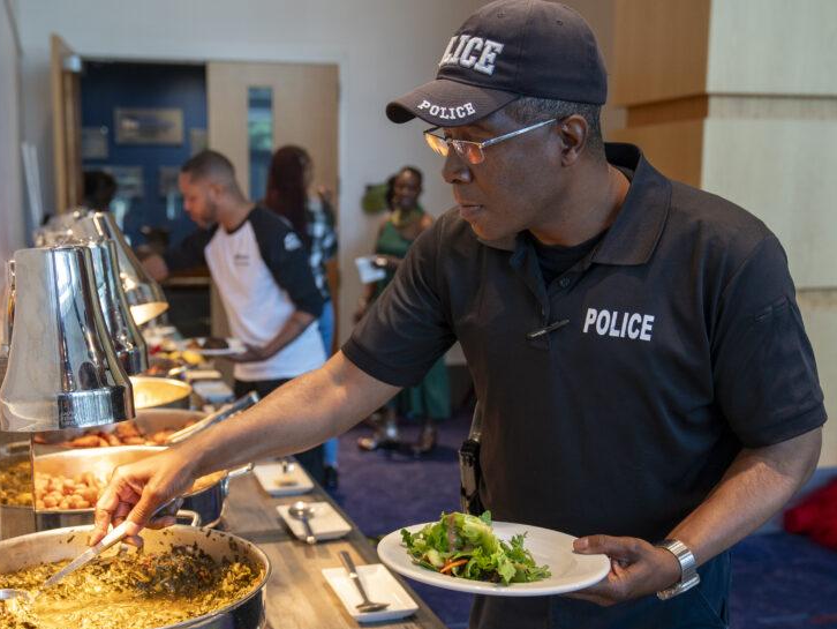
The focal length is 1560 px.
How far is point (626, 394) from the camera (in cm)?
212.4
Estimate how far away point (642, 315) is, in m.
2.096
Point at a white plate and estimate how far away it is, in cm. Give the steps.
Pixel: (535, 541)
Endpoints: (381, 560), (608, 568)
Apparent span = √((608 − 381)² + (568 − 560)²) = 227 px
Real span ≈ 28.1 cm
Depth = focal length × real span ÷ apparent span = 1560 × 28.1 ÷ 227 = 193.1 cm
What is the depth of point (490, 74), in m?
2.048
